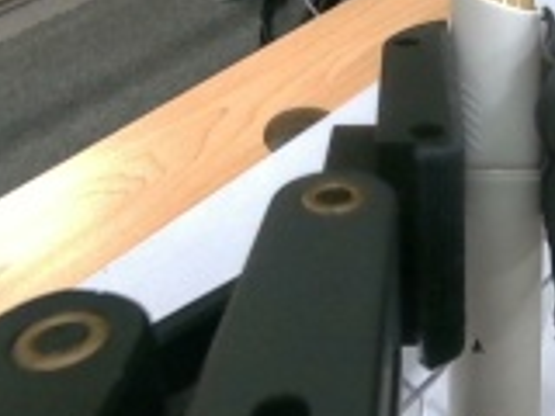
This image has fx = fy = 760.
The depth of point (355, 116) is 0.446 m.
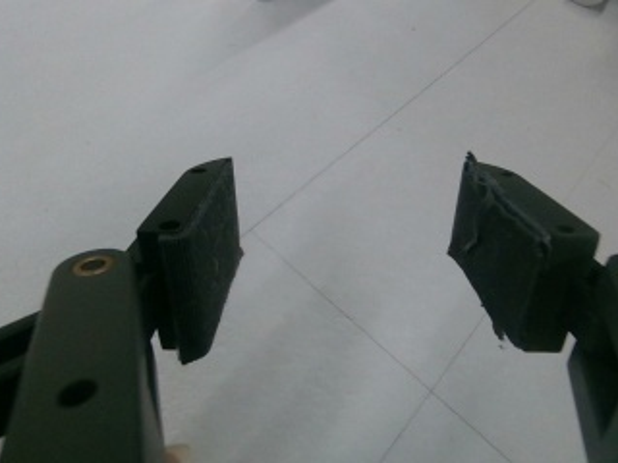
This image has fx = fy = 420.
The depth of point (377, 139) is 0.208 m.
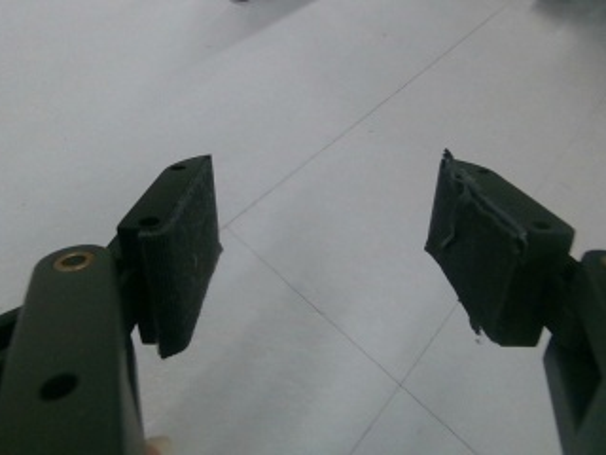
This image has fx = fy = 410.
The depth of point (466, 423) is 0.147 m.
